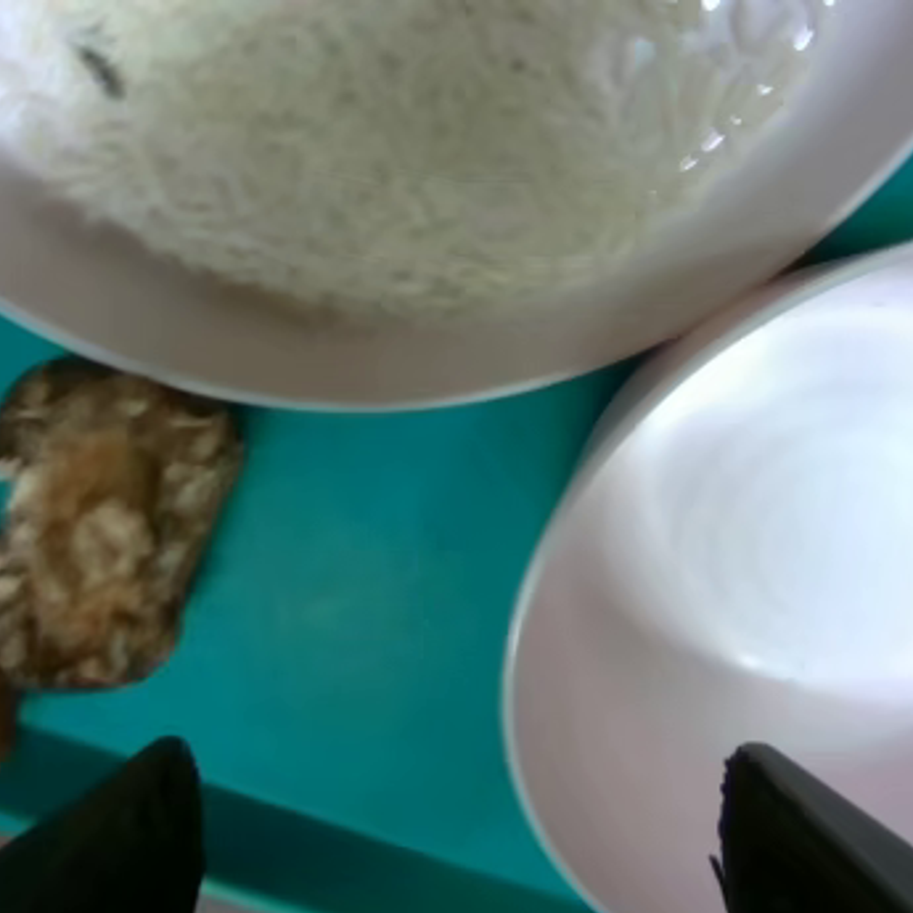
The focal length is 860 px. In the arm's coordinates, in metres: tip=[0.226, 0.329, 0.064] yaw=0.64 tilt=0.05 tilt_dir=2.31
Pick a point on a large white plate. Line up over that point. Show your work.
Large white plate: pixel (56, 273)
Going straight down, the gripper lands at: (461, 529)
Offset right in the picture ~ -0.061 m
Offset up in the picture ~ 0.048 m
Picture right, in the arm's axes = (cos(yaw), sin(yaw)) = (cos(0.64), sin(0.64)) = (0.802, 0.597)
Picture up, in the arm's axes = (-sin(yaw), cos(yaw)) = (-0.597, 0.802)
Move = offset right * picture right + offset up * picture up = -0.061 * (0.802, 0.597) + 0.048 * (-0.597, 0.802) = (-0.078, 0.002) m
New position = tip + move = (0.226, 0.329) + (-0.078, 0.002) = (0.148, 0.331) m
Length of the move = sqrt((-0.078)**2 + 0.002**2) = 0.078 m
Lined up before moving (within 0.02 m)? 0.078 >= 0.02, so no
